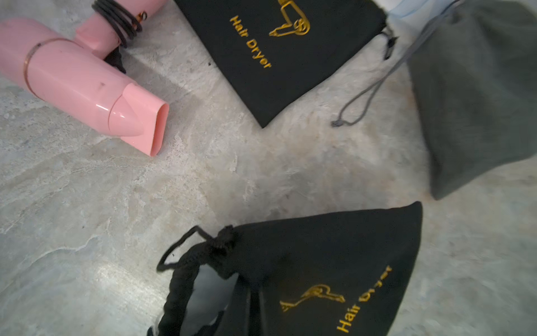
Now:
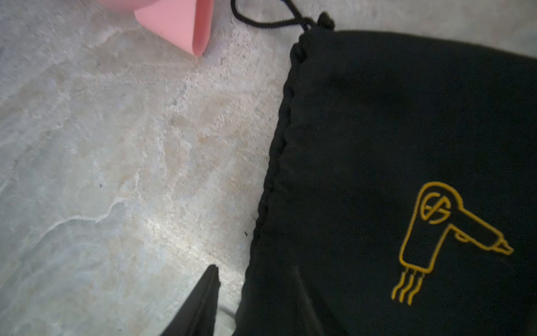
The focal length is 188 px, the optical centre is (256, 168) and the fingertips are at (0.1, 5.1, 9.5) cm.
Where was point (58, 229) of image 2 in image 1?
[46, 256]
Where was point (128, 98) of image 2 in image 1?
[109, 175]
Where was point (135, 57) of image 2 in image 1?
[116, 152]
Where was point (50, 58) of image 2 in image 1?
[61, 149]
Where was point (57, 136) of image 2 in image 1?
[57, 195]
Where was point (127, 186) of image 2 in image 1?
[101, 227]
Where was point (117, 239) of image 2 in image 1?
[89, 261]
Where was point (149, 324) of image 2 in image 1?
[104, 319]
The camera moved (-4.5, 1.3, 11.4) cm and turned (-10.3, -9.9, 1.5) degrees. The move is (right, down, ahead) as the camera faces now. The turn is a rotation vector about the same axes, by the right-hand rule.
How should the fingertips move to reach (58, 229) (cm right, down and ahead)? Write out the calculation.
In image 1: (46, 256)
Lens distortion: small
Corrected for the turn = (46, 256) rotated by (10.3, 9.9, -1.5) degrees = (118, 212)
Disparity in x = 118 - 58 = 60 px
Pixels from centre = 118 - 256 = -138 px
Depth = (focal length * move right - pixels from centre * move ahead) / disparity = (188 * (-4.5) - (-138) * 11.4) / 60 = (-846 - (-1573.2)) / 60 = 727.2 / 60 = 12.1 cm
Right of the camera ≈ -12.8 cm
Down from the camera ≈ 3.7 cm
From the fingertips = (right, down, depth) - fingertips = (-12.8, 3.7, 12.1) - (0.1, 5.1, 9.5) = (-12.9, -1.4, 2.6) cm
Is that point where the fingertips would close? no
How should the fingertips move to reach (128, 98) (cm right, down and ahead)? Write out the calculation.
In image 1: (109, 175)
Lens distortion: small, but non-square pixels can throw off triangulation
Estimated depth ≈ 12.2 cm
Right of the camera ≈ -8.3 cm
Down from the camera ≈ -4.2 cm
From the fingertips = (right, down, depth) - fingertips = (-8.3, -4.2, 12.2) - (0.1, 5.1, 9.5) = (-8.4, -9.3, 2.7) cm
Is that point where the fingertips would close? no
